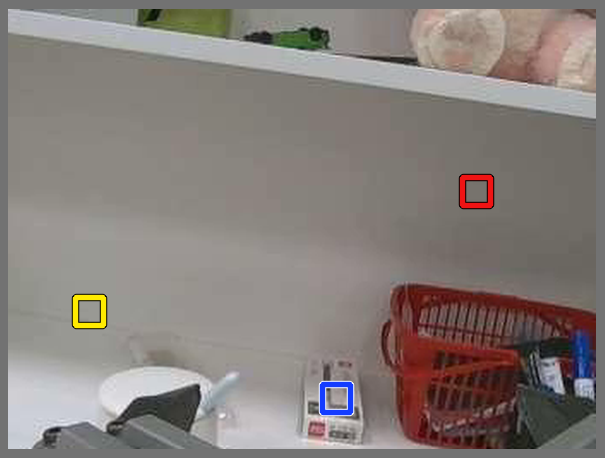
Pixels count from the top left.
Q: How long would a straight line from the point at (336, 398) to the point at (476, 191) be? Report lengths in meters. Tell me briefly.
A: Close to 0.277 meters.
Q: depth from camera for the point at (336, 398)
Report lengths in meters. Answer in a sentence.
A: Its depth is about 0.659 meters.
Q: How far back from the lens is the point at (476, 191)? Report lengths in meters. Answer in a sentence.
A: The point at (476, 191) sits about 0.742 meters away.
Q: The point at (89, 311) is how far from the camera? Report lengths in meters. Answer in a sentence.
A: Its depth is about 0.817 meters.
